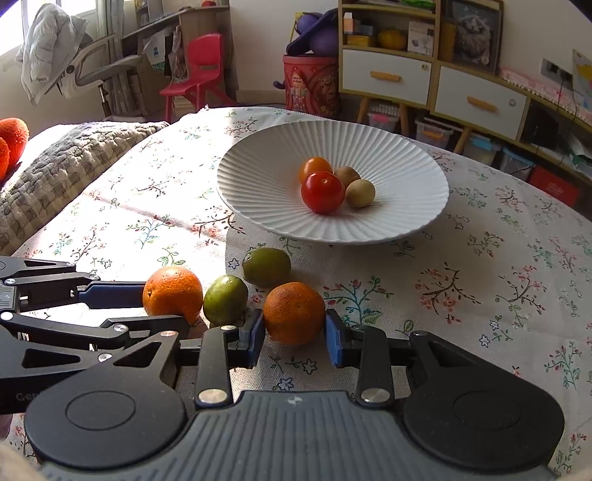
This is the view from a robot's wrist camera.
the depth at point (362, 215)? Tell me briefly.
=> It's 22.1 cm away.
Need to know if point (491, 104) is further from the camera than point (508, 225).
=> Yes
depth from camera for point (108, 58)
Tell me briefly.
=> Close to 121.5 cm.
Which of point (494, 91) or point (189, 256) is the shorter distance from the camera? Tell me briefly.
=> Point (189, 256), by the look of it.
Where along the depth axis is point (129, 138), counting from the camera? Tell me briefly.
=> 37.1 cm or so.
Distance, point (362, 215) to point (189, 256)? Tell me briefly.
=> ~14.4 cm
